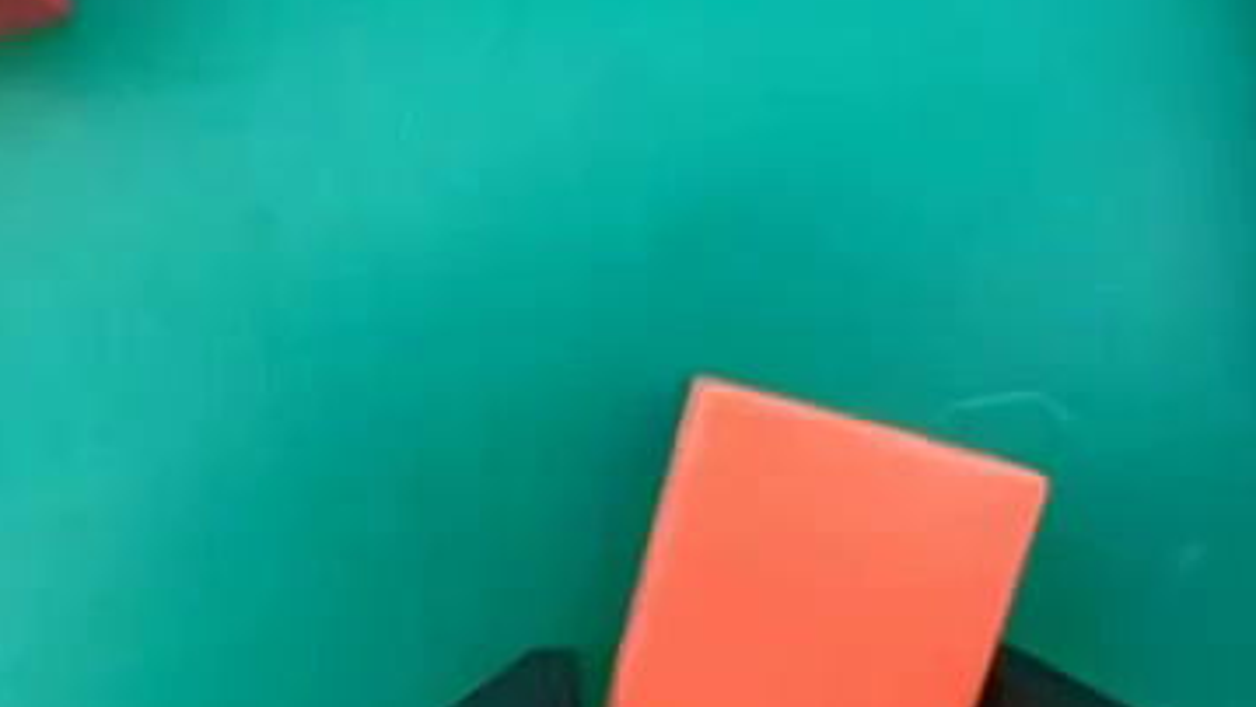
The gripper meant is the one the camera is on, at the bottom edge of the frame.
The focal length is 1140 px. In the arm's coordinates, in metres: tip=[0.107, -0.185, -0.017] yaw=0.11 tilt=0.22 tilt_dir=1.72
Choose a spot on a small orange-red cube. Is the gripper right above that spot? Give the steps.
Small orange-red cube: pixel (830, 589)
Going straight down, the gripper lands at: (761, 691)
Error right in the picture ≈ 0.004 m
Error up in the picture ≈ 0.014 m
Picture right, in the arm's axes = (cos(yaw), sin(yaw)) = (cos(0.11), sin(0.11)) = (0.994, 0.110)
Picture up, in the arm's axes = (-sin(yaw), cos(yaw)) = (-0.110, 0.994)
Move = error right × picture right + error up × picture up = 0.004 × (0.994, 0.110) + 0.014 × (-0.110, 0.994) = (0.002, 0.014) m
New position = tip + move = (0.107, -0.185) + (0.002, 0.014) = (0.109, -0.171) m
Length of the move = √(0.002² + 0.014²) = 0.014 m
Lined up (within 0.02 m)? 0.014 < 0.02, so yes
